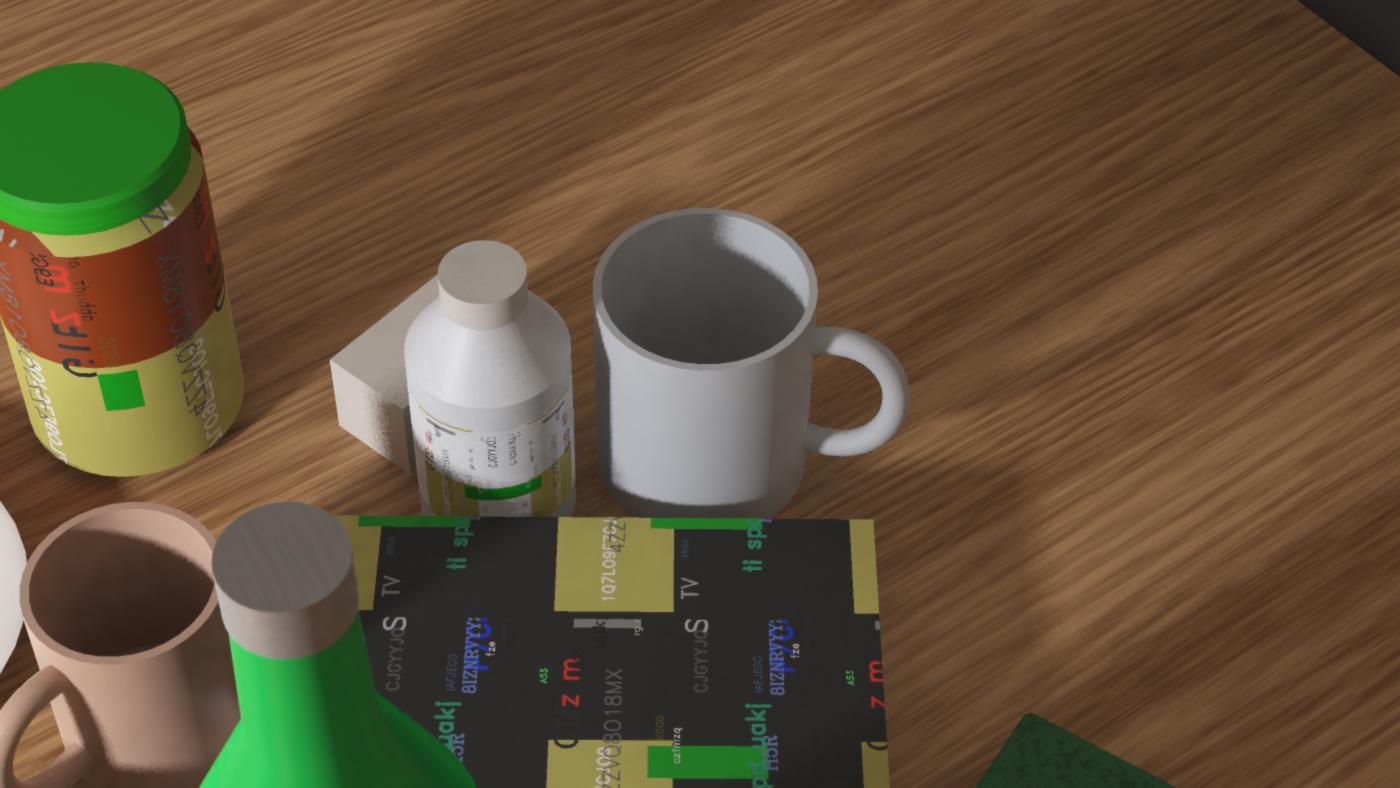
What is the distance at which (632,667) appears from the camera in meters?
0.849

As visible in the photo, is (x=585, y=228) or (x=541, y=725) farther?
(x=585, y=228)

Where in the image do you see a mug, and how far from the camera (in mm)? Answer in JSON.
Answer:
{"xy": [123, 609], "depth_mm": 860}

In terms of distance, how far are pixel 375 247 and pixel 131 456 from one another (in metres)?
0.150

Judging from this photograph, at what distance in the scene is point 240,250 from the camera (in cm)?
101.3

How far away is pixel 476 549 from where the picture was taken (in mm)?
882

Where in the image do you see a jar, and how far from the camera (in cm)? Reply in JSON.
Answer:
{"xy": [113, 272], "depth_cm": 84.8}

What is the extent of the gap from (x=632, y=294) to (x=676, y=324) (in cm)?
3.3

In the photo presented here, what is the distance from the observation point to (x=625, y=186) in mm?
1041

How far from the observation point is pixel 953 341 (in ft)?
3.235

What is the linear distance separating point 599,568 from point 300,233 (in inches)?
9.09

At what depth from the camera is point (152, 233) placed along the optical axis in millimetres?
846

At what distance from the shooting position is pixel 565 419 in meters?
0.880

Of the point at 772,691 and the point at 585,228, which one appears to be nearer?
the point at 772,691

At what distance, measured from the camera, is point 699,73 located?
1.089m

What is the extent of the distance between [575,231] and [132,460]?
0.691 ft

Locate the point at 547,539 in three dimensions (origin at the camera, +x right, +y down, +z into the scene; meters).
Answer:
(-0.054, 0.052, 0.885)

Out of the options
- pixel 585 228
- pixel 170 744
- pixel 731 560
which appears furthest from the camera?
pixel 585 228

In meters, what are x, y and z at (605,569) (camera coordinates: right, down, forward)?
(-0.033, 0.062, 0.877)
